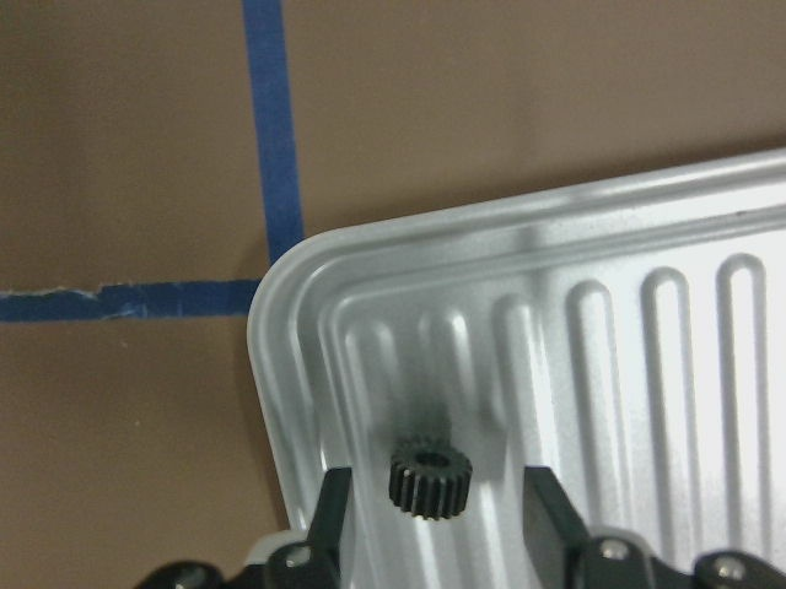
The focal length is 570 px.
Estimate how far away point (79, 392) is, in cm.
16.4
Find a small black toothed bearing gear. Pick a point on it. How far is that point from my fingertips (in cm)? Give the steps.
Where the fingertips would meet: at (437, 500), depth ≈ 16.0 cm
Small black toothed bearing gear: at (430, 471), depth ≈ 14.6 cm
Forward = object depth - fingertip depth = 14.6 - 16.0 = -1.4 cm
Right of the fingertips ≈ -0.3 cm
Down from the fingertips ≈ -1.2 cm
Distance = √(forward² + right² + down²) = √((-1.4)² + (-0.3)² + (-1.2)²) = 1.9 cm
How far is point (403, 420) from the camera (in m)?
0.163
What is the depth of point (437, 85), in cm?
14.5
